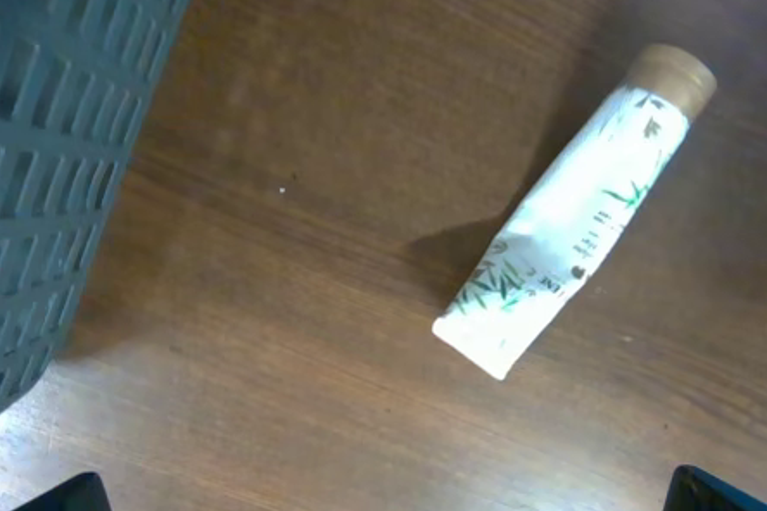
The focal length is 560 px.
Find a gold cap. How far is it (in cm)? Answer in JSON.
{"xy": [669, 71], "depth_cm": 30.3}
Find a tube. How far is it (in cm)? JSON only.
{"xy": [557, 239], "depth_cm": 33.4}
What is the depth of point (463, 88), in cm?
34.6
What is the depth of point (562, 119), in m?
0.351
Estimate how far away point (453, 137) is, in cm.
35.0
